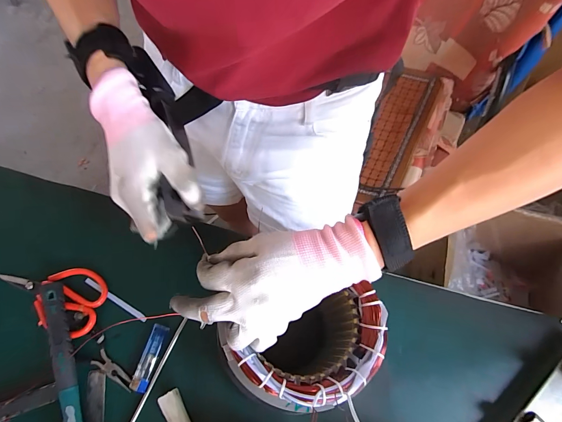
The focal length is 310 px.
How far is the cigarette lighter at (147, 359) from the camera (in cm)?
41.2
